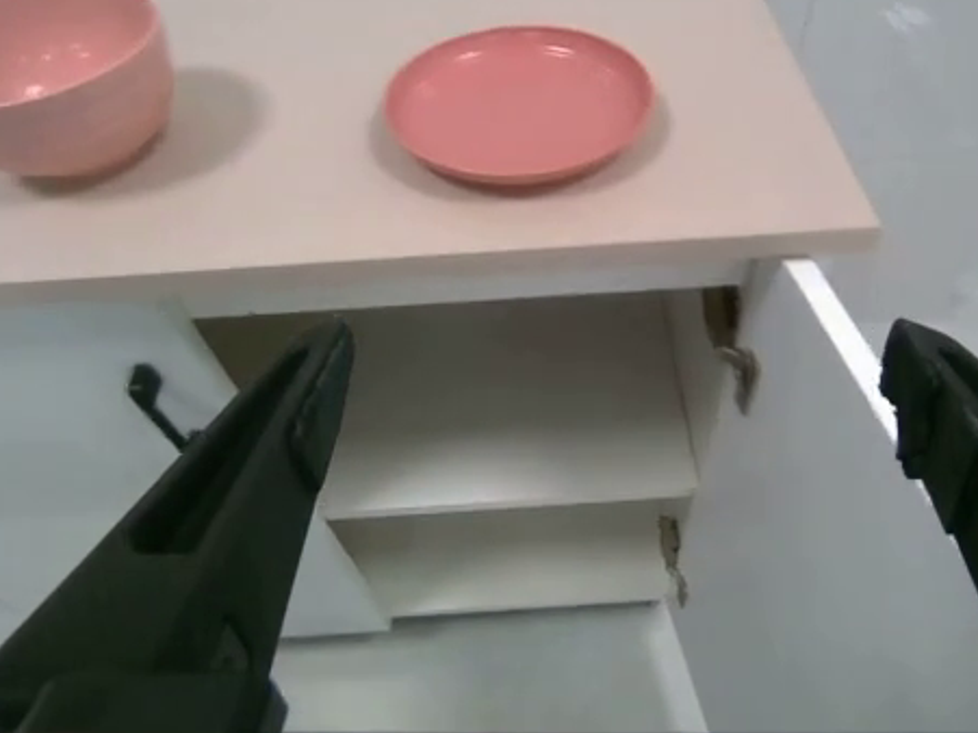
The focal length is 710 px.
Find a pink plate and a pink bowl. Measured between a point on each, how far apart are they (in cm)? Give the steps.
Pink plate: pixel (521, 100), depth ≈ 47.4 cm
Pink bowl: pixel (29, 76), depth ≈ 45.1 cm
Offset across the image ≈ 31.6 cm
Depth offset = 47.4 - 45.1 = 2.3 cm
Straight-line distance = sqrt(offset across the image^2 + depth offset^2) = sqrt(31.6^2 + 2.3^2) = 31.7 cm
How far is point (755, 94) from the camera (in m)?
0.475
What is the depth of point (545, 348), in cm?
80.3
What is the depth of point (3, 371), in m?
0.454
